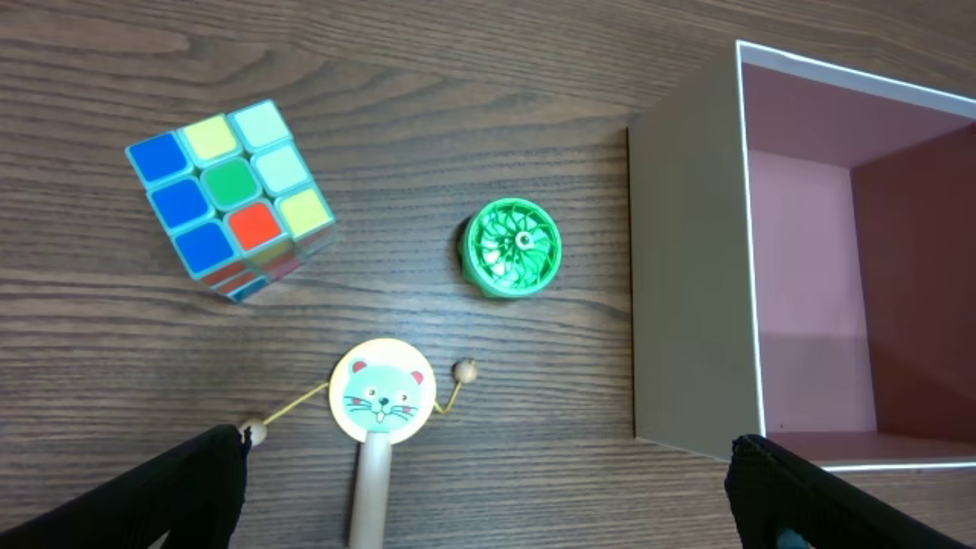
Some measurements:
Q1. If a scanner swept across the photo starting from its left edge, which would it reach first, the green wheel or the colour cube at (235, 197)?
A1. the colour cube

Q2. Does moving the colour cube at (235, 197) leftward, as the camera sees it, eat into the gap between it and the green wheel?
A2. no

